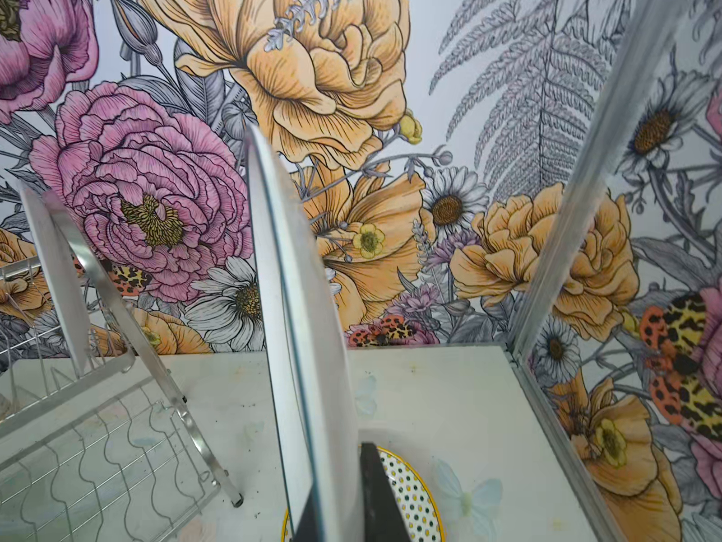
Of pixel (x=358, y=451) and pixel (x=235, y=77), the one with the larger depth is pixel (x=235, y=77).
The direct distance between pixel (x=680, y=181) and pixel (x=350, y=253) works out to 45 cm.
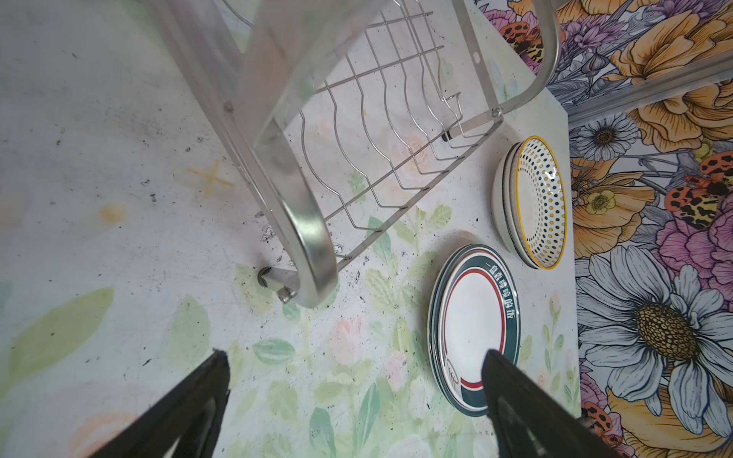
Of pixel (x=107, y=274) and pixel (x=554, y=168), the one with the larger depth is pixel (x=554, y=168).
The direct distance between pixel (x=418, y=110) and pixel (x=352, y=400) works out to 33 cm.
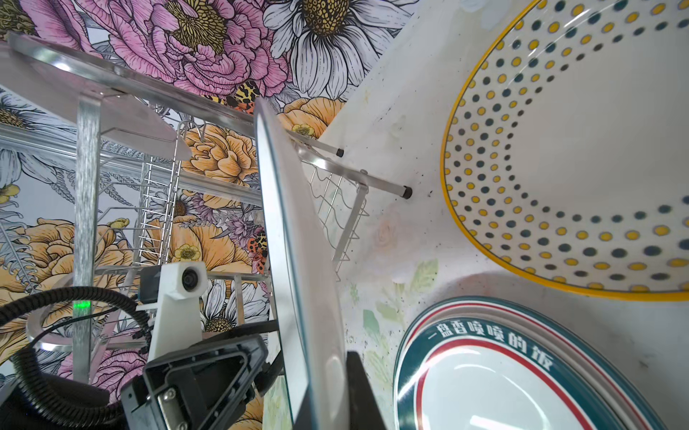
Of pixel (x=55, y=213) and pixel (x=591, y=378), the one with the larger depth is pixel (x=55, y=213).
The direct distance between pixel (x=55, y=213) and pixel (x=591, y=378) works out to 98 cm.
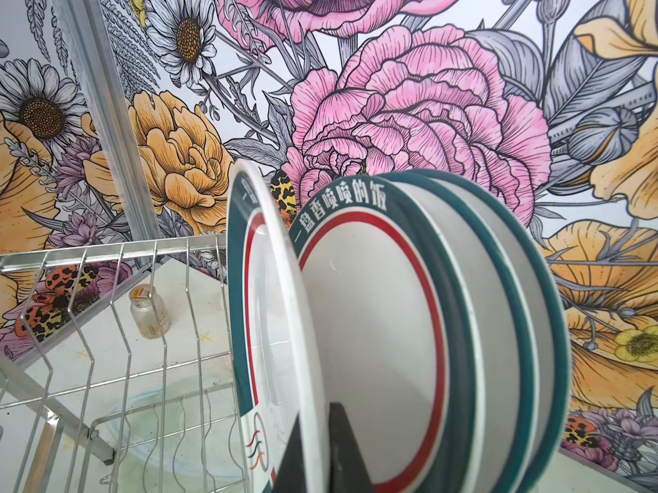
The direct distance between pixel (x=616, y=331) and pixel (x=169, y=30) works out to 69 cm.
